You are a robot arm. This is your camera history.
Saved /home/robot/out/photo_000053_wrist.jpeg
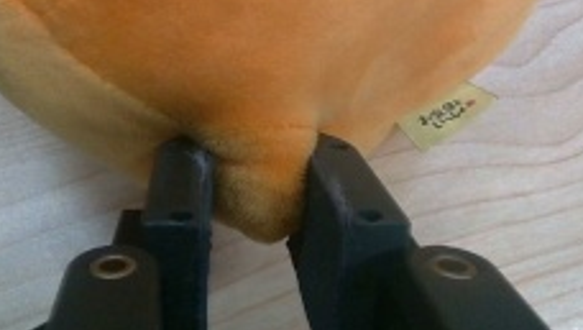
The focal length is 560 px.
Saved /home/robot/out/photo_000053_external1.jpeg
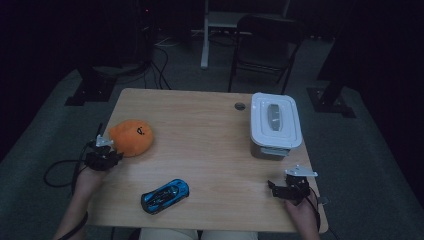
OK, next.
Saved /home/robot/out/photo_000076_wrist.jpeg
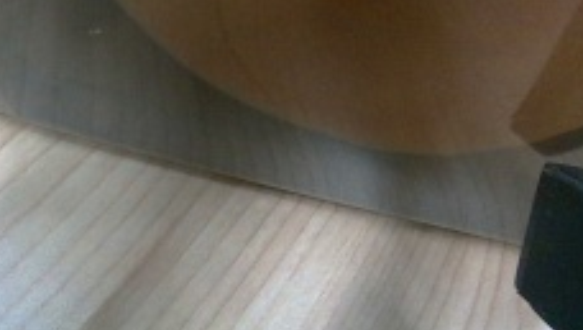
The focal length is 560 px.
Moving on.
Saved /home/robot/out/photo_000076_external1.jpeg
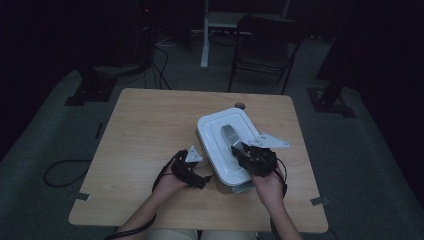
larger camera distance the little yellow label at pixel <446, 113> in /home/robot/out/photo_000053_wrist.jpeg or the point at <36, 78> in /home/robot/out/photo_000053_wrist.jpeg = little yellow label at pixel <446, 113> in /home/robot/out/photo_000053_wrist.jpeg
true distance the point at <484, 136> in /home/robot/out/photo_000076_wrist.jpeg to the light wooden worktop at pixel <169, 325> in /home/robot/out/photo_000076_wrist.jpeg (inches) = 3
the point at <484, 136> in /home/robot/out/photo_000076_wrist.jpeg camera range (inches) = 4
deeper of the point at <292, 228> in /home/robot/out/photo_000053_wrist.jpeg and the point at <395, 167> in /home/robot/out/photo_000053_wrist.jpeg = point at <395, 167> in /home/robot/out/photo_000053_wrist.jpeg
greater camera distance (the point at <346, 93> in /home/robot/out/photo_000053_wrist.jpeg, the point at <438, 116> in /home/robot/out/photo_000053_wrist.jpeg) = point at <438, 116> in /home/robot/out/photo_000053_wrist.jpeg
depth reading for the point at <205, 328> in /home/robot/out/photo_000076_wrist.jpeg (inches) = 5
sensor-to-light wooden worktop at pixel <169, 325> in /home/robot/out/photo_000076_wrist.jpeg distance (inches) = 5
